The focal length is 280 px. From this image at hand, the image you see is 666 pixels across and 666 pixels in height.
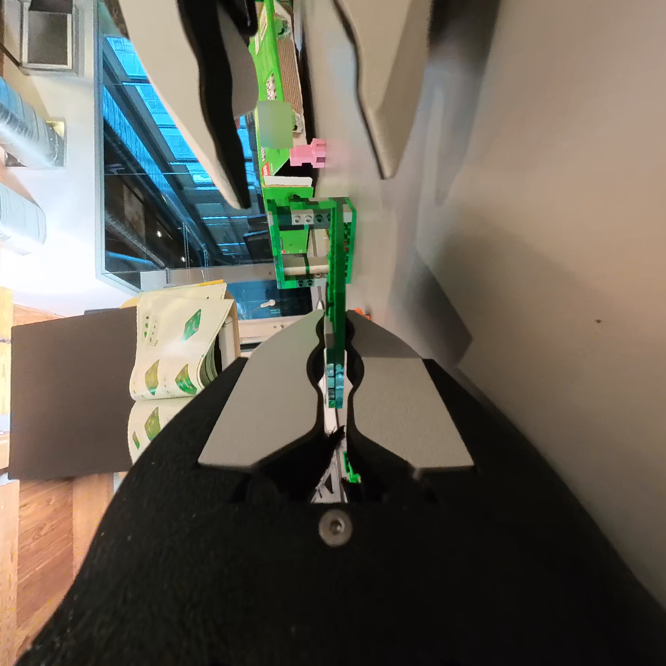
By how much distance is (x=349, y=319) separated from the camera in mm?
116

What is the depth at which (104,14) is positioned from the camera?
9.852 feet

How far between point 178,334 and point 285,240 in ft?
1.049

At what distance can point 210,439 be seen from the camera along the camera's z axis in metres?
0.068

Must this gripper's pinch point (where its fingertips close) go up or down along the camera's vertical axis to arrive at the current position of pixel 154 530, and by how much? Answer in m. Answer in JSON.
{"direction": "down", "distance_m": 0.046}

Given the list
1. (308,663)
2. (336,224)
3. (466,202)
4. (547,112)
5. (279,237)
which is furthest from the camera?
(279,237)

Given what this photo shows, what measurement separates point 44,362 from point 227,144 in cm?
66.4

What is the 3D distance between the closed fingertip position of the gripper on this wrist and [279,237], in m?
0.102

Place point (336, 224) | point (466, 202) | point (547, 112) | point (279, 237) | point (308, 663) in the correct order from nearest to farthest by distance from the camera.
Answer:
1. point (308, 663)
2. point (547, 112)
3. point (466, 202)
4. point (336, 224)
5. point (279, 237)

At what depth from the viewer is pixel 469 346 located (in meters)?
0.091

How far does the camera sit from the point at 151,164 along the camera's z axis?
4257 mm

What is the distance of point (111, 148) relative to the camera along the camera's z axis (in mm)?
3480

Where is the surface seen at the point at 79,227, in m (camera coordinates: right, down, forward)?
(-2.265, -0.949, 2.501)

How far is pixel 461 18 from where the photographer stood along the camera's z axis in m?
0.080

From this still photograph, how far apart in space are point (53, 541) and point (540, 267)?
4658 millimetres

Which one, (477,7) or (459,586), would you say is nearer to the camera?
(459,586)

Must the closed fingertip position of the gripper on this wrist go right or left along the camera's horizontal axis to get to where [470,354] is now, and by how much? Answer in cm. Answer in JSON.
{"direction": "right", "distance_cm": 4.5}

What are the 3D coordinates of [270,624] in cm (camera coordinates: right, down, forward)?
(-0.9, 4.1, 3.9)

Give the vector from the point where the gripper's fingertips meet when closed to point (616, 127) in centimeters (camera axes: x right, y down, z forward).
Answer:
(4.7, -2.5, -9.7)

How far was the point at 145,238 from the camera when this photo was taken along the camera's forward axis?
13.904ft

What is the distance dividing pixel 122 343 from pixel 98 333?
0.183 ft

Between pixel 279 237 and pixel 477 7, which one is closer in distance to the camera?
pixel 477 7

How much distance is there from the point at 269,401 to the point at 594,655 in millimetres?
71

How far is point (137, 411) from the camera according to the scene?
46.6 cm

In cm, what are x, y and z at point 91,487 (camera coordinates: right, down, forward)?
(-285.6, 182.5, 330.8)

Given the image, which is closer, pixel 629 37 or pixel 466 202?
pixel 629 37

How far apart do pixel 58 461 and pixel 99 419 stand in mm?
109
